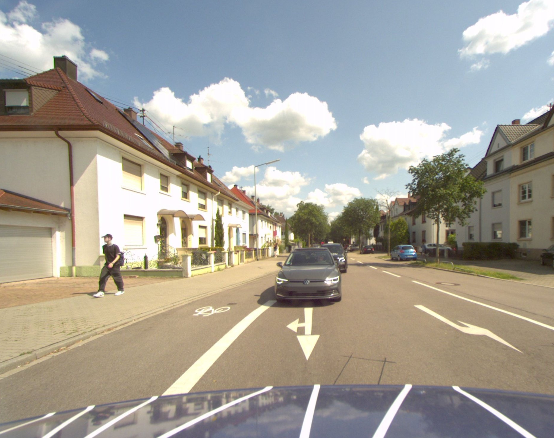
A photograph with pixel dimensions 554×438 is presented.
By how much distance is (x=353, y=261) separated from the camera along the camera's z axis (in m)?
23.9

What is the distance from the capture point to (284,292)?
21.2 ft

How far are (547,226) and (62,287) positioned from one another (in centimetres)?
2776

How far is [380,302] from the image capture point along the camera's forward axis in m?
7.20

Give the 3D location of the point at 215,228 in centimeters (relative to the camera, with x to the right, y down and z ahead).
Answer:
(-514, 100, 2501)

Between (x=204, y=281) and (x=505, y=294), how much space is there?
37.8 ft

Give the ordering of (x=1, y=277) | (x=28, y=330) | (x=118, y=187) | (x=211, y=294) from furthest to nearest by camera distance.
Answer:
(x=118, y=187)
(x=1, y=277)
(x=211, y=294)
(x=28, y=330)

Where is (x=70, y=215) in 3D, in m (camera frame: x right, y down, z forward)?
(-8.57, -0.03, 13.10)

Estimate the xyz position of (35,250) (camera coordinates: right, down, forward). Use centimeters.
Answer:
(-954, 139, 1251)

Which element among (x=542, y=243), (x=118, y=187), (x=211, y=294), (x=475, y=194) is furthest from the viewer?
(x=542, y=243)

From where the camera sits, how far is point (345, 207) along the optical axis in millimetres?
53066

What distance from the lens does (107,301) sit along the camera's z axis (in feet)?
27.1

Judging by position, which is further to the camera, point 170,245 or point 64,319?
point 170,245

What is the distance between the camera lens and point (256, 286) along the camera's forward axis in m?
10.9

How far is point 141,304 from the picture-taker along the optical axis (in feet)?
25.9

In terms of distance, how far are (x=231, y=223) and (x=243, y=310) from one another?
77.6ft

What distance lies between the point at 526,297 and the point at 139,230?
687 inches

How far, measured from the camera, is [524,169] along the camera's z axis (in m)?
19.0

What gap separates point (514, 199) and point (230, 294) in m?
24.5

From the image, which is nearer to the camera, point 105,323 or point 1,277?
point 105,323

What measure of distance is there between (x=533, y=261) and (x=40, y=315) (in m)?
27.1

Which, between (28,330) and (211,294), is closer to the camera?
(28,330)

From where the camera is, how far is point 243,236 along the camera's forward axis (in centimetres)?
3449
